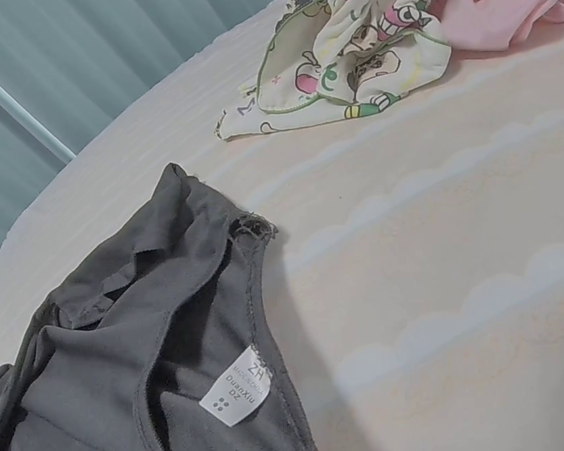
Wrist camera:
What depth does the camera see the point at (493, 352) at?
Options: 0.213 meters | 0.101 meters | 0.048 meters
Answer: 0.101 meters
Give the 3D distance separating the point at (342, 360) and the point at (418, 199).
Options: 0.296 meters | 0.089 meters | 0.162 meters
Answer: 0.089 meters
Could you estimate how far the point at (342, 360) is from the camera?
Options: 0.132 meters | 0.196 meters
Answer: 0.132 meters
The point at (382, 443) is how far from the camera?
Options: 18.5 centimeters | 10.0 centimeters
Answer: 10.0 centimeters
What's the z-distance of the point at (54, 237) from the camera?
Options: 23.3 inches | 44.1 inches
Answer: 23.3 inches
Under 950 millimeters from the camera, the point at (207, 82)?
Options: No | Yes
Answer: Yes
